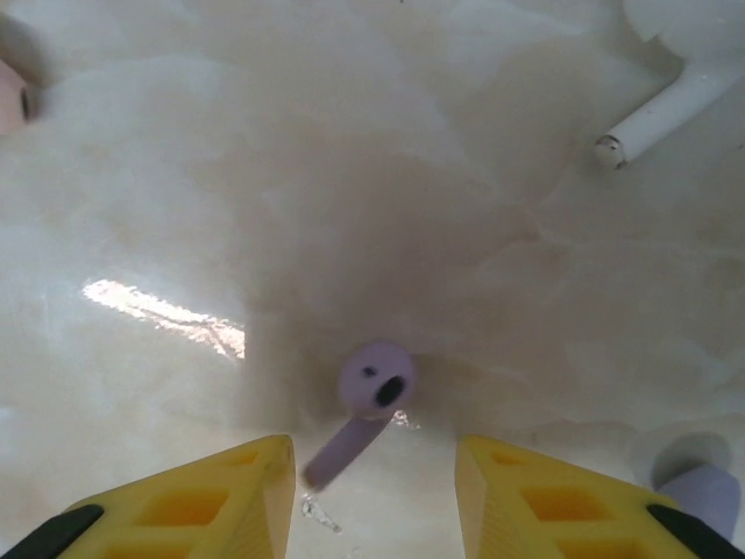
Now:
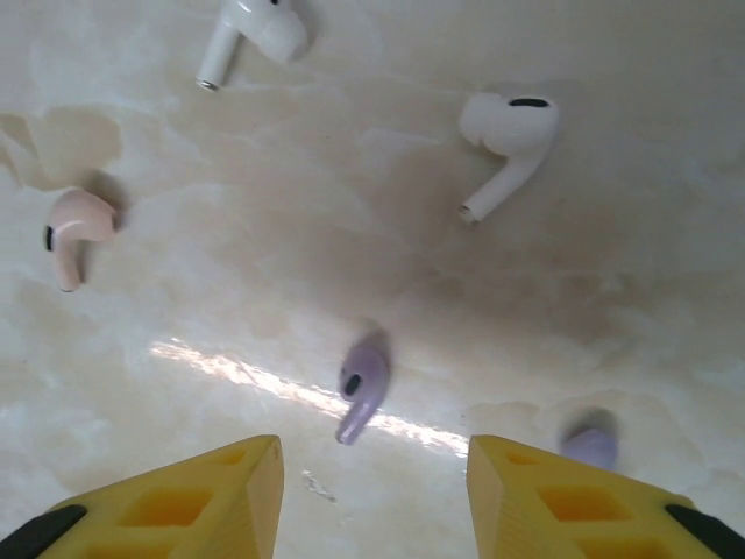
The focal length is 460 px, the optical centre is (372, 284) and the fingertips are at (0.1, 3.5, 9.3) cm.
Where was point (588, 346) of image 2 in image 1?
[722, 356]
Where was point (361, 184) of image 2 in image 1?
[444, 87]
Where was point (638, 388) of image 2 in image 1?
out of view
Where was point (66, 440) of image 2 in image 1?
out of view
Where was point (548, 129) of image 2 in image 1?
out of view
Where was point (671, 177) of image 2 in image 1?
out of view
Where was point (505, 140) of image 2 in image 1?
[701, 30]
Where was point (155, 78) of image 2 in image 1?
out of view
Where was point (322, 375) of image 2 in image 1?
[342, 371]
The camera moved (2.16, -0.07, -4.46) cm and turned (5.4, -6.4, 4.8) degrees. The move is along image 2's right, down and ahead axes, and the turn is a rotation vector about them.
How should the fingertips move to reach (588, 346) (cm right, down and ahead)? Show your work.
In image 1: (722, 356)
Lens distortion: small
Without the rotation = (722, 356) rotated by (-5.4, 6.4, -4.8) degrees = (826, 375)
Disparity in x = 826 - 588 = 238 px
Pixels from centre = 826 - 372 = 454 px
Depth = (focal length * move right - pixels from centre * move ahead) / disparity = (460 * 2.16 - 454 * (-4.46)) / 238 = (993.6 - (-2024.84)) / 238 = 3018.44 / 238 = 12.7 cm
Right of the camera = (x - centre x) * depth / focal length = (588 - 372) * 12.7 / 460 = 6.0 cm
Down from the camera = (y - centre y) * depth / focal length = (346 - 284) * 12.7 / 460 = 1.7 cm
From the fingertips = (right, down, depth) - fingertips = (6.0, 1.7, 12.7) - (0.1, 3.5, 9.3) = (5.9, -1.8, 3.4) cm
Between the fingers? no
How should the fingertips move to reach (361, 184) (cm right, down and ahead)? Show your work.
In image 1: (444, 87)
Lens distortion: small
Without the rotation = (444, 87) rotated by (-5.4, 6.4, -4.8) degrees = (479, 126)
Disparity in x = 479 - 361 = 118 px
Pixels from centre = 479 - 372 = 107 px
Depth = (focal length * move right - pixels from centre * move ahead) / disparity = (460 * 2.16 - 107 * (-4.46)) / 118 = (993.6 - (-477.22)) / 118 = 1470.82 / 118 = 12.5 cm
Right of the camera = (x - centre x) * depth / focal length = (361 - 372) * 12.5 / 460 = -0.3 cm
Down from the camera = (y - centre y) * depth / focal length = (184 - 284) * 12.5 / 460 = -2.7 cm
From the fingertips = (right, down, depth) - fingertips = (-0.3, -2.7, 12.5) - (0.1, 3.5, 9.3) = (-0.4, -6.2, 3.2) cm
Between the fingers? no
